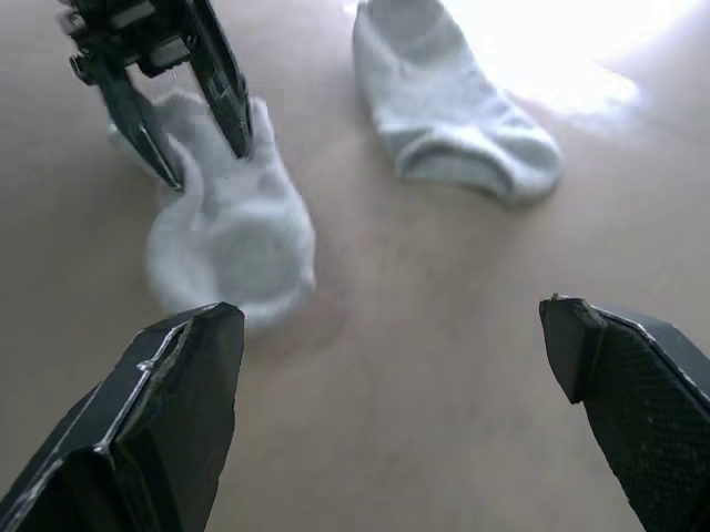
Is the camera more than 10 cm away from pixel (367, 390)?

yes

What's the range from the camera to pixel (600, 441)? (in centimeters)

8.1 cm

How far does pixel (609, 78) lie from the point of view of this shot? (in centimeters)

22.8 cm

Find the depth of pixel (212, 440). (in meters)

0.077 m

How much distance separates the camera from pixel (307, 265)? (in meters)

0.174 m

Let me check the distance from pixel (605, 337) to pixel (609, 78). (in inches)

8.3 in

